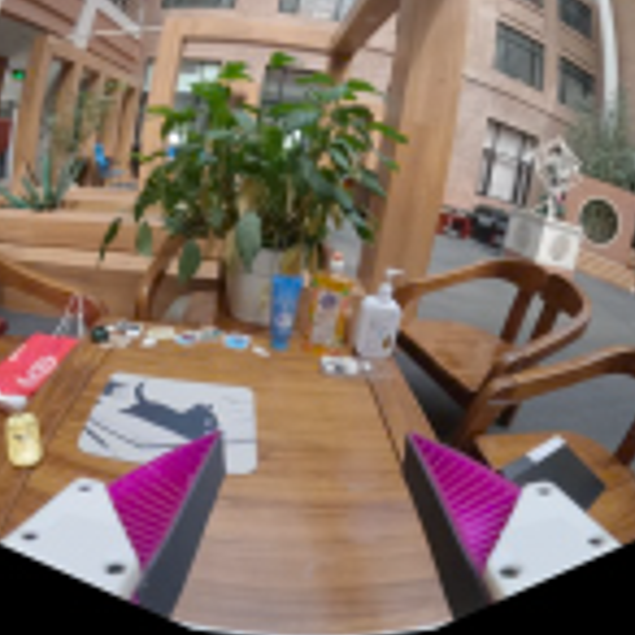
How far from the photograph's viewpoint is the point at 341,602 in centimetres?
30.9

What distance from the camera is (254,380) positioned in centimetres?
68.2

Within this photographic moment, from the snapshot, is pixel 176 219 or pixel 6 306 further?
pixel 6 306

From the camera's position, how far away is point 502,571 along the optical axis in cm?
6.5

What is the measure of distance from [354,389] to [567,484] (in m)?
0.584

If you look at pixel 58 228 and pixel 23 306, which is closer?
pixel 23 306

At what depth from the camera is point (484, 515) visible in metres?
0.096

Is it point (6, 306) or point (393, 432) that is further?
point (6, 306)

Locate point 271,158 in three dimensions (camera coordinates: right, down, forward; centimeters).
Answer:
(-14.2, -49.4, 111.1)

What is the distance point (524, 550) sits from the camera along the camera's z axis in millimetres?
69

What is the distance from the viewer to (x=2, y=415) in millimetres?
601

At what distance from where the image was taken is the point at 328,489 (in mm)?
469

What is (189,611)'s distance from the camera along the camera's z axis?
0.876 feet

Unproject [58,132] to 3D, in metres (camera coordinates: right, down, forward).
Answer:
(-4.252, -2.969, 4.574)

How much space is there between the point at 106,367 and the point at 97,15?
24.796 feet

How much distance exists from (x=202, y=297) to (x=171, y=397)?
915mm

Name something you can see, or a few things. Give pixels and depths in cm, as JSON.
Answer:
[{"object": "wooden desk", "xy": [284, 467], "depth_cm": 49.5}]

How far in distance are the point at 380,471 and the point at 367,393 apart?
8.19 inches
